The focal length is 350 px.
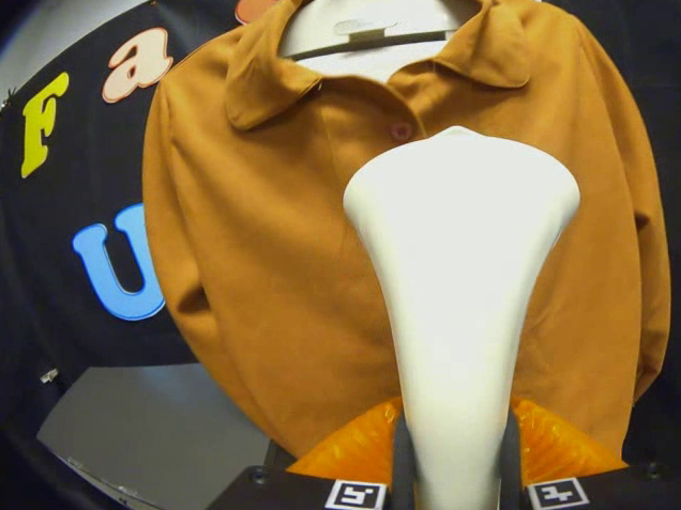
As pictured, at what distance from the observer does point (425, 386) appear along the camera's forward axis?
0.106m

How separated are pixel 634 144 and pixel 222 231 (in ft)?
1.080

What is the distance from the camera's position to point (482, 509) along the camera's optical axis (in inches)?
3.47

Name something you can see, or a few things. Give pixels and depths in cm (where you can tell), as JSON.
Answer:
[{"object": "white hanger", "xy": [365, 10]}, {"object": "white garment steamer", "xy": [459, 277], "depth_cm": 10.8}, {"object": "orange-brown jacket", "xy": [269, 256], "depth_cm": 23.9}]

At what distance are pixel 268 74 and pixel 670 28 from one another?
0.787m

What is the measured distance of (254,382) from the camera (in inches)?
10.20

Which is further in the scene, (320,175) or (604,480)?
(320,175)

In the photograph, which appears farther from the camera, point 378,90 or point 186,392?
point 186,392

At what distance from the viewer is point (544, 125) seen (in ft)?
0.611

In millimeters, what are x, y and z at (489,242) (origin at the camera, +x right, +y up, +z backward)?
(49, 5, -108)

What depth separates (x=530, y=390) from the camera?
212 millimetres

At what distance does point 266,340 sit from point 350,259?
9.7cm

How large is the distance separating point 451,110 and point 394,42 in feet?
0.248

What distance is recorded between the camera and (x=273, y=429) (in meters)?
0.268

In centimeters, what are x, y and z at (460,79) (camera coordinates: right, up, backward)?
(7.0, 13.3, -19.3)

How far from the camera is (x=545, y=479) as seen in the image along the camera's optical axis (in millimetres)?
64

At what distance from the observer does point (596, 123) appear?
0.185m

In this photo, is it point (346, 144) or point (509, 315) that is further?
point (346, 144)
